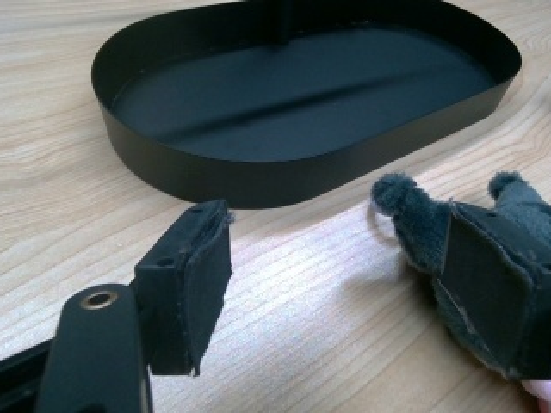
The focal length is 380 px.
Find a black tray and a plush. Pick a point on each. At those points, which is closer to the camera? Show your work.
Black tray: pixel (267, 97), depth ≈ 23.8 cm
Plush: pixel (419, 214), depth ≈ 13.6 cm
Compare the depths: 13.6 < 23.8
Closer to the camera: plush
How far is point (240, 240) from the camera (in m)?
0.166
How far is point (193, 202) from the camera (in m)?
0.177
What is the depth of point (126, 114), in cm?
20.8
